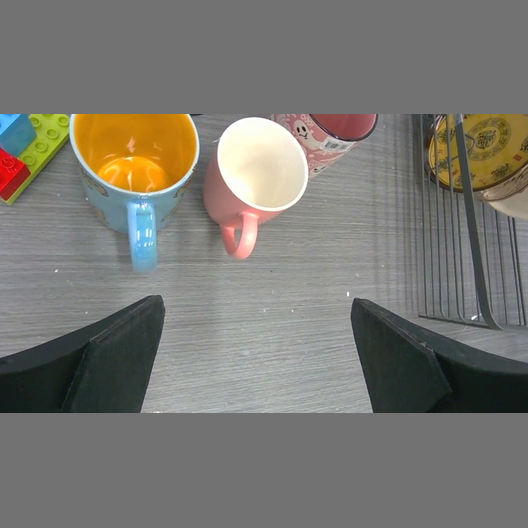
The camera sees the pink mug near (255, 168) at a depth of three hundred twenty-seven millimetres.
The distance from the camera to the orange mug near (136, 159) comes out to three hundred sixteen millimetres.
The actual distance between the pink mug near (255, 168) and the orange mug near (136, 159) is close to one hundred eighteen millimetres.
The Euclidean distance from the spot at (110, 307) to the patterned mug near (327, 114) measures two hundred eighty-three millimetres.
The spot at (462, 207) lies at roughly five hundred sixteen millimetres from the camera.
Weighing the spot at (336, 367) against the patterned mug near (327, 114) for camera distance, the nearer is the patterned mug near (327, 114).
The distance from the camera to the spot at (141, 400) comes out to one hundred twenty-four millimetres.
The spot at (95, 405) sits eighty-nine millimetres from the camera.
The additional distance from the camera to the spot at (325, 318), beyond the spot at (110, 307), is eighty-seven millimetres.
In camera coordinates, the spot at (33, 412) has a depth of sixty-five millimetres.
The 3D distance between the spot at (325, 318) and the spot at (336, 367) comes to fifty-eight millimetres.
